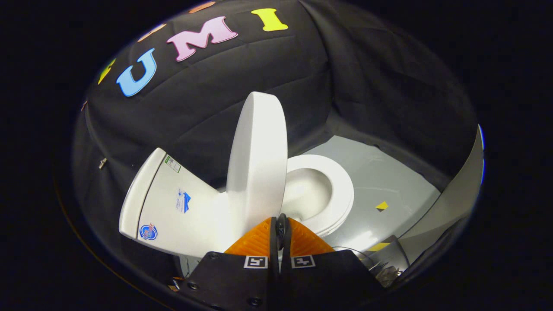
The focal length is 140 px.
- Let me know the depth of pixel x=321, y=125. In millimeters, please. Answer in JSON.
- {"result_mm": 1018}
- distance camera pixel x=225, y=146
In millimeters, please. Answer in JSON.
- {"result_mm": 818}
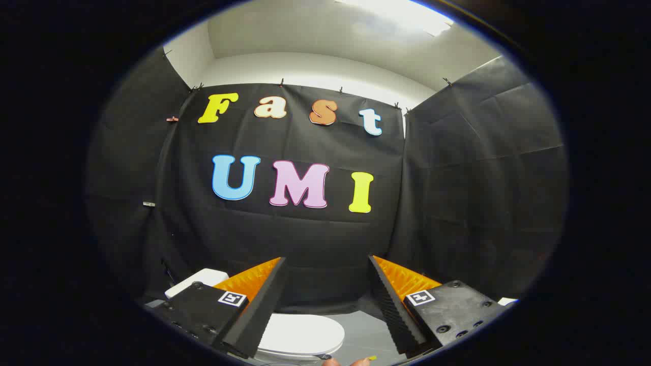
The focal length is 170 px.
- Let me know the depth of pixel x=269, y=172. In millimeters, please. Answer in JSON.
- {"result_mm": 954}
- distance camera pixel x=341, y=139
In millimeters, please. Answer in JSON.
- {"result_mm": 1110}
